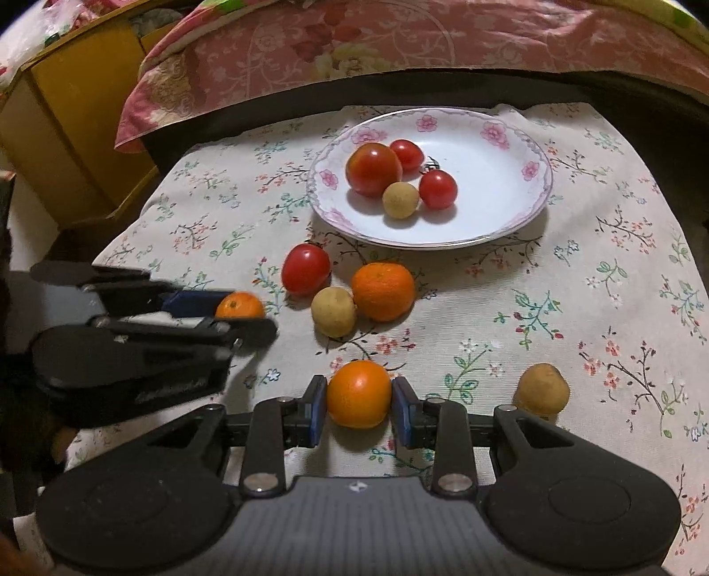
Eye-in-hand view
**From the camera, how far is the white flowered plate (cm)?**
About 21.4 cm

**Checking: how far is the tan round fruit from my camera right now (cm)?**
About 21.7 cm

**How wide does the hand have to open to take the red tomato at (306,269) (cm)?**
About 3.1 cm

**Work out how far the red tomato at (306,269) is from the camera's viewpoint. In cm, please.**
About 20.6 cm

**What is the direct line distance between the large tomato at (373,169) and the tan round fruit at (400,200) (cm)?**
About 3.3 cm

